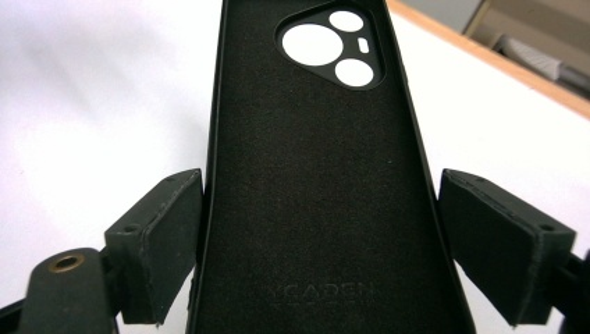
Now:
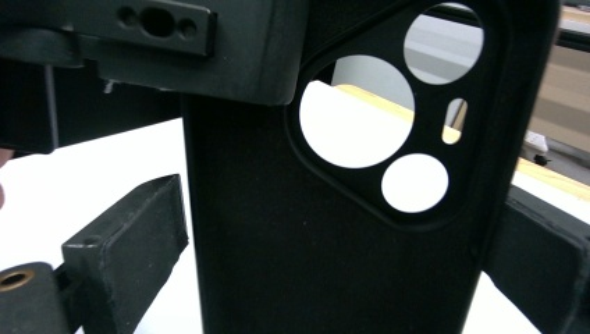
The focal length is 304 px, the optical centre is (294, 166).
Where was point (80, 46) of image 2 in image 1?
moved
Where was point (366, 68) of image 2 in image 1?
out of view
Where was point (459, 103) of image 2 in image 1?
[471, 16]
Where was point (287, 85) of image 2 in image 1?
moved
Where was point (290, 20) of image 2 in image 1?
moved
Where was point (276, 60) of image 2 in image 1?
moved
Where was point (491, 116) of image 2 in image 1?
moved
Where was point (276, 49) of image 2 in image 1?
moved
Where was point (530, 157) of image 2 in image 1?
hidden
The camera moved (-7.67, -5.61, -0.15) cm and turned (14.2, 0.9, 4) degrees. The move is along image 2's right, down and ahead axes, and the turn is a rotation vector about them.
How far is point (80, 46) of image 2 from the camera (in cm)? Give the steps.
Same point in image 1: it moved, so can't triangulate
Estimated depth ≈ 4.9 cm
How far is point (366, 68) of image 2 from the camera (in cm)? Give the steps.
Same point in image 1: out of view, so can't triangulate
Estimated depth ≈ 160.3 cm
